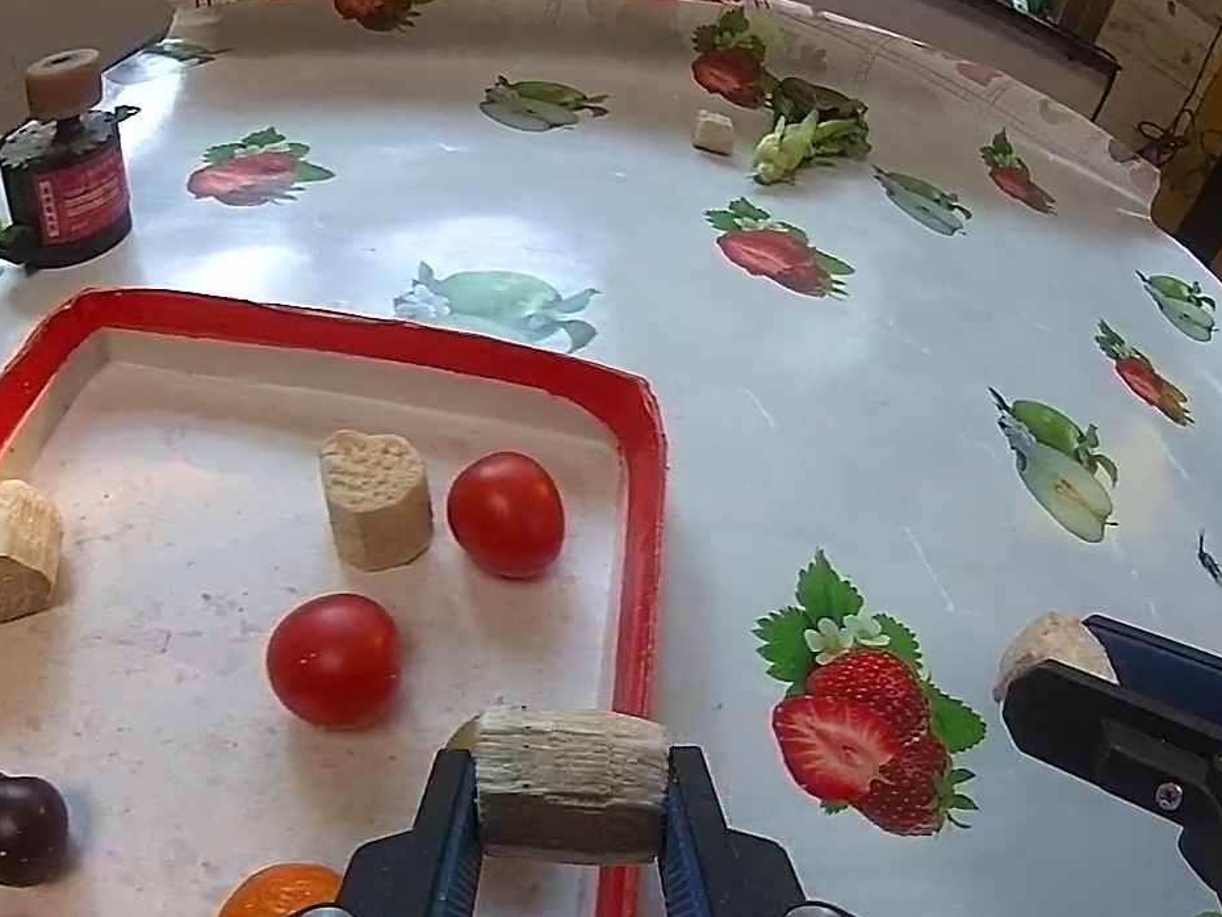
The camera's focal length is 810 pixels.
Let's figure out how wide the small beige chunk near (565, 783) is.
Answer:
0.027 m
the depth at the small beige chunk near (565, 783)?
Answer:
0.111 m
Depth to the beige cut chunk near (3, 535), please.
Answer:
0.171 m
